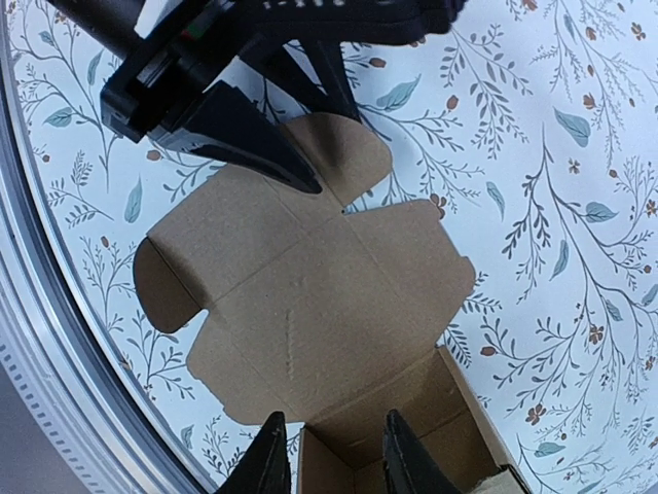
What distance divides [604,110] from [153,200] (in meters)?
0.31

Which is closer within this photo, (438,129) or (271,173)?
(271,173)

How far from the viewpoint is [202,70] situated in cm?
9.9

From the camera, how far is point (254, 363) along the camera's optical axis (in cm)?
21.0

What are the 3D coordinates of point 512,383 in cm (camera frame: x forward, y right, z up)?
(21.1, 12.8, -9.7)

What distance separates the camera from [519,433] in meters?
0.22

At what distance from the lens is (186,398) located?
8.76 inches

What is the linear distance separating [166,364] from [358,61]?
23.4cm

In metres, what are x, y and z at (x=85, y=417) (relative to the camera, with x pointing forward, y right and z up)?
(0.232, -0.217, -0.152)

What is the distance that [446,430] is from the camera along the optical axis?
206 millimetres

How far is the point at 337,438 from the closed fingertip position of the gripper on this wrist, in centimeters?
15.0

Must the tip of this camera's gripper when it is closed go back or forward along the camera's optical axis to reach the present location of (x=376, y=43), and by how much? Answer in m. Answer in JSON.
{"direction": "back", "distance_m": 0.030}

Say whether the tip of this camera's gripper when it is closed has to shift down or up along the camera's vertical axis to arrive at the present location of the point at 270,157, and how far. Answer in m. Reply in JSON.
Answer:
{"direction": "up", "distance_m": 0.087}

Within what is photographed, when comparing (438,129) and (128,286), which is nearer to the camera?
(438,129)

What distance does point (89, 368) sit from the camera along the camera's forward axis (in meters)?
0.23

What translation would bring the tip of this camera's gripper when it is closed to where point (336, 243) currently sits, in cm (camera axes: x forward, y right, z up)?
(10.2, 0.2, 5.4)

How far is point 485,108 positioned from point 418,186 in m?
0.07

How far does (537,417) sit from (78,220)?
37.0 centimetres

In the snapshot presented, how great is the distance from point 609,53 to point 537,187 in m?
0.13

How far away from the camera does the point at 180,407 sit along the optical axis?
0.22 metres

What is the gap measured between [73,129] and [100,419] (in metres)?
0.24

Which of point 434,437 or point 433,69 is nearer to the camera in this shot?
point 433,69

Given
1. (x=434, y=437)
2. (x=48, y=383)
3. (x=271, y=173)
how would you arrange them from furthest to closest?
1. (x=48, y=383)
2. (x=434, y=437)
3. (x=271, y=173)

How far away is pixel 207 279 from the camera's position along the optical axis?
0.20 meters

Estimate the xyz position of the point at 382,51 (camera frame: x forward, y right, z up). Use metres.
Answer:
(0.183, 0.031, 0.113)

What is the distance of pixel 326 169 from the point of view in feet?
0.62

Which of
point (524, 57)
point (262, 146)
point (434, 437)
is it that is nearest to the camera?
point (262, 146)
